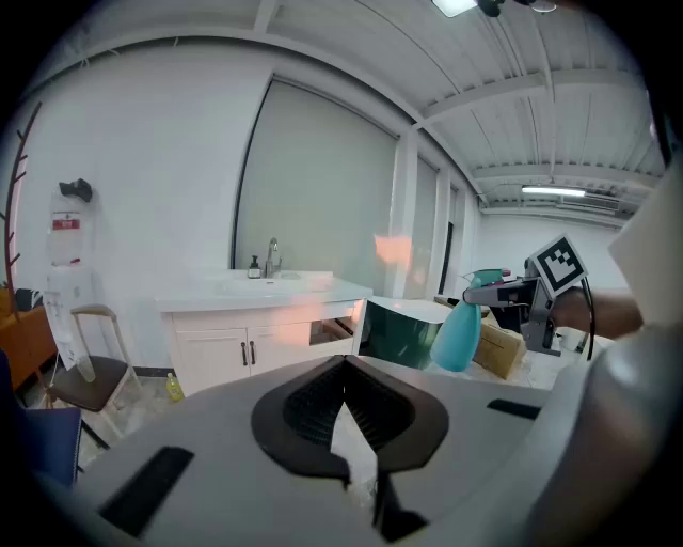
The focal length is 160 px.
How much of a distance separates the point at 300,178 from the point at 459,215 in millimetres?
3104

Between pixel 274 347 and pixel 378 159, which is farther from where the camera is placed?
pixel 378 159

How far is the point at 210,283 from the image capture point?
2.295ft

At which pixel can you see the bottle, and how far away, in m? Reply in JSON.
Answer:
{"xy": [461, 333], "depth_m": 0.229}

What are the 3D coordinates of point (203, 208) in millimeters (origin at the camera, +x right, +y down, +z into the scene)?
(-817, -378, 739)

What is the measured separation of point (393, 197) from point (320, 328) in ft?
5.46

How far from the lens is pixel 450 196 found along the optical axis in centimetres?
259.9

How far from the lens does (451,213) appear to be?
2.68m

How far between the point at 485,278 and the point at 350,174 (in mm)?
1547

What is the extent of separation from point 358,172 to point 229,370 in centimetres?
181.4

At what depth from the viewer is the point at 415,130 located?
1623 millimetres

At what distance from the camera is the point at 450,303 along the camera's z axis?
1.88 meters

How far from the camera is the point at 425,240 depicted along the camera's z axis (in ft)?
7.21

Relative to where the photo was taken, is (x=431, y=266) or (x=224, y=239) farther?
(x=431, y=266)

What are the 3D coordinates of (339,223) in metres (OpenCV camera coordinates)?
(-0.020, -0.450, 1.433)

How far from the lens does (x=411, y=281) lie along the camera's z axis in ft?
6.94

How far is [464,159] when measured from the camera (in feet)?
6.84

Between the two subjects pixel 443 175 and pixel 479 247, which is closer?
pixel 443 175
